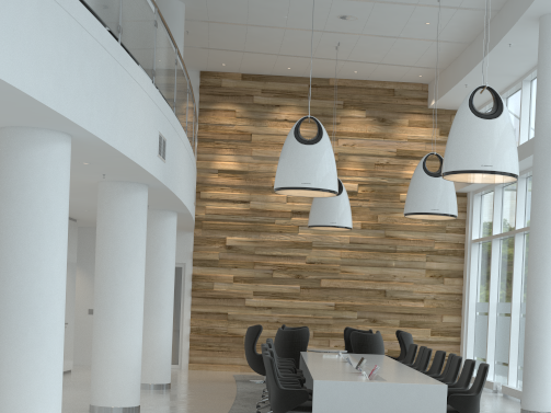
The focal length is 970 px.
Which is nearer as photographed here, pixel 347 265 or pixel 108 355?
pixel 108 355

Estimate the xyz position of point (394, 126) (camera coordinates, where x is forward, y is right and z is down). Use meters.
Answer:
(22.25, 2.71, -1.80)

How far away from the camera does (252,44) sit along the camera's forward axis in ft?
65.6

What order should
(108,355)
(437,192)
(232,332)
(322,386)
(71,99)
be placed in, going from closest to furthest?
(71,99) → (322,386) → (108,355) → (437,192) → (232,332)

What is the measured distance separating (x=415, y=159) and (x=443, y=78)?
205 cm

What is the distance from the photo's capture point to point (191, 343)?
22.0m

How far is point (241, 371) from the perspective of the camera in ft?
71.6

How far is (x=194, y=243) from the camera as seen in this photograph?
22176 mm

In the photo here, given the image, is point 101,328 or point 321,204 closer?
point 101,328

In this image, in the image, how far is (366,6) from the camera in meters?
17.0

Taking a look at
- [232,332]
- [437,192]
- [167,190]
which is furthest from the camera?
[232,332]

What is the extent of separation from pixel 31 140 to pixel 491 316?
1282 centimetres

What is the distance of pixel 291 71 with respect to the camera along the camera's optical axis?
72.3ft

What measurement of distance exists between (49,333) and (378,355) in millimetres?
8565

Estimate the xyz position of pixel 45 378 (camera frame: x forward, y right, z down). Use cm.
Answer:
(926, -216, 162)

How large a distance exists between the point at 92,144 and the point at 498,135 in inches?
170

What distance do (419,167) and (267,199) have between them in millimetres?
6890

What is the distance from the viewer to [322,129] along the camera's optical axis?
13.4 meters

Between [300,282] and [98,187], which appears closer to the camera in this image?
[98,187]

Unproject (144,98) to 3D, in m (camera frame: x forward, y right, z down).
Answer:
(11.79, -1.52, -1.24)

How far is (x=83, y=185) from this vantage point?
14.0m

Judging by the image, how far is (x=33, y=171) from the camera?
9375 millimetres

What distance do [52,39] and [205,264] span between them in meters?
13.9
